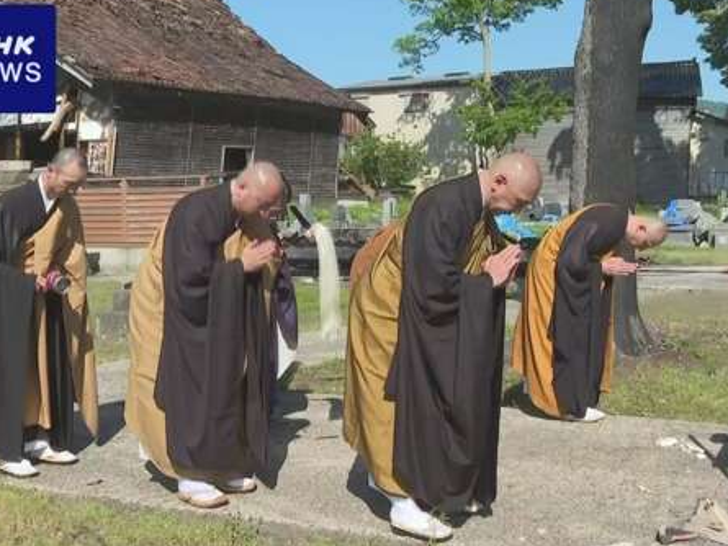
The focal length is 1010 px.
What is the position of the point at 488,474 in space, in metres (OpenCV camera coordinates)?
(0.58, 0.95, 4.71)

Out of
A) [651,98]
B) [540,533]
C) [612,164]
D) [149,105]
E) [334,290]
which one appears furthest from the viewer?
[651,98]

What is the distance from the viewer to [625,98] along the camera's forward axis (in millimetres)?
9314

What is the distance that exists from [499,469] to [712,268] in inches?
625

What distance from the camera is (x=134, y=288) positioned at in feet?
17.8

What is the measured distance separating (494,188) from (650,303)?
415 inches

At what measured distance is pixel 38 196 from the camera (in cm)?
576

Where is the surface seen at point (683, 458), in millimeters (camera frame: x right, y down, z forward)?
(1868, 1089, 5832)

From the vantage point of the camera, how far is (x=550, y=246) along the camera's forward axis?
7.00 m

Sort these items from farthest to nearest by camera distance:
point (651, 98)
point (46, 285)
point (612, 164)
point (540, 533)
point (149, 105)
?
point (651, 98) → point (149, 105) → point (612, 164) → point (46, 285) → point (540, 533)

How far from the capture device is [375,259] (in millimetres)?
4881

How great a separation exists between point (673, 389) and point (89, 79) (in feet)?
50.7

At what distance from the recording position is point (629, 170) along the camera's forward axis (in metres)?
9.35

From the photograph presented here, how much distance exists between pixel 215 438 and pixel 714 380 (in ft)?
16.4

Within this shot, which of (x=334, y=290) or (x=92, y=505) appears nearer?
(x=92, y=505)

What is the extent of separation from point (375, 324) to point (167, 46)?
20757 millimetres

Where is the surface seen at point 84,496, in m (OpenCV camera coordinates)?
(-1.45, 1.16, 5.37)

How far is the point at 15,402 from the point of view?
5.62 m

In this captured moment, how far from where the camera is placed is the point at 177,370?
5.07m

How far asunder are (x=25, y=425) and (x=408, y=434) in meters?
2.49

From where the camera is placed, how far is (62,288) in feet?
18.7

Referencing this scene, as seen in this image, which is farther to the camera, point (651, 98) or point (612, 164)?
point (651, 98)
